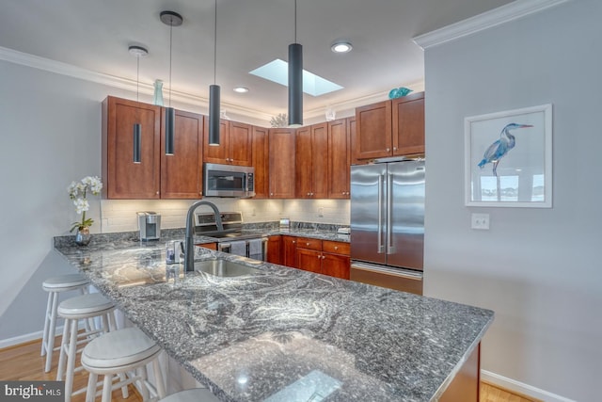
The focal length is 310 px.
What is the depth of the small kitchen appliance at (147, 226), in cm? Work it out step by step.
Edge pixels: (149, 211), (149, 241)
Actual size ≈ 33.2 cm
Apparent size = 241 − 211 = 30 px
Depth = focal length × actual size / apparent size = 310 × 33.2 / 30 = 343.1 cm
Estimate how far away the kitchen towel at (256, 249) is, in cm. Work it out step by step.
Edge pixels: (257, 238), (257, 260)
Actual size ≈ 27.6 cm
Apparent size = 260 − 238 = 22 px
Depth = focal length × actual size / apparent size = 310 × 27.6 / 22 = 388.9 cm
